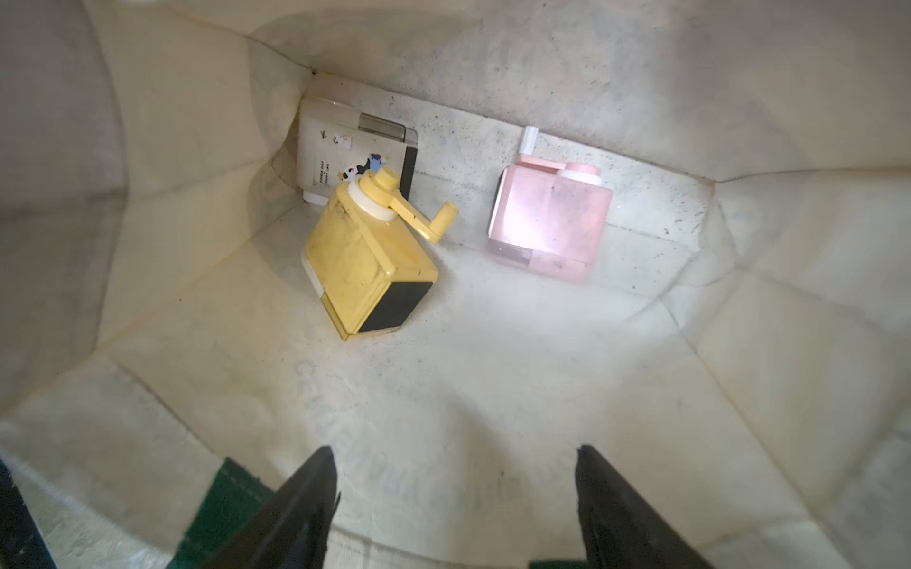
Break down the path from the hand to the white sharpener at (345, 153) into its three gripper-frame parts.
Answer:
7.9 centimetres to the left; 6.4 centimetres up; 17.9 centimetres forward.
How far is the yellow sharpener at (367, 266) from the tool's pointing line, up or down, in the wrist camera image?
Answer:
1.4 centimetres up.
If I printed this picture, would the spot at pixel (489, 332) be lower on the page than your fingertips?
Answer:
No.
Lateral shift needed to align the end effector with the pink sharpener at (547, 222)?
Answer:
6.4 centimetres to the right.
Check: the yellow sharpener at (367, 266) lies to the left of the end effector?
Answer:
Yes.
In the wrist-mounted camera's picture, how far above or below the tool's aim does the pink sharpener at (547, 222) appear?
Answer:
2.4 centimetres up.
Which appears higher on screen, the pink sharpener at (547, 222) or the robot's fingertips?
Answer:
The pink sharpener at (547, 222).
